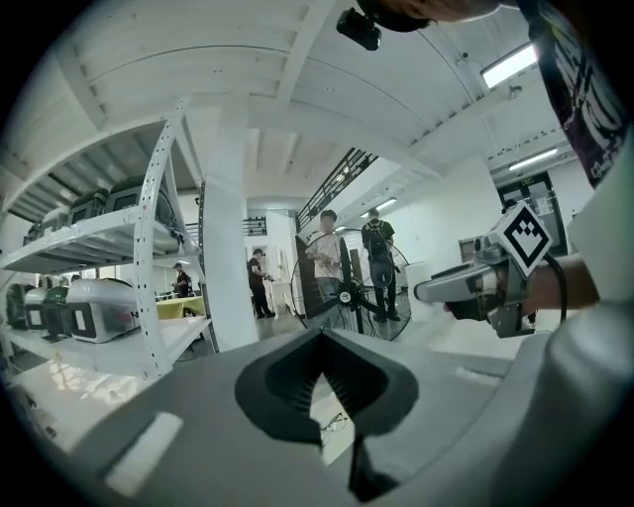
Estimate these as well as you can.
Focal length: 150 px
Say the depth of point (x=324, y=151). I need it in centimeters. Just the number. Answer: 470
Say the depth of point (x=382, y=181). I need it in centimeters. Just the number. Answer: 242
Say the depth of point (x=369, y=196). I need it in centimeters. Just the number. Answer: 301
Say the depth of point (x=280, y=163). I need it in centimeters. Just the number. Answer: 516
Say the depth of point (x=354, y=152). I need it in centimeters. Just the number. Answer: 309
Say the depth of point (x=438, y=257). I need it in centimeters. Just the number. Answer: 259
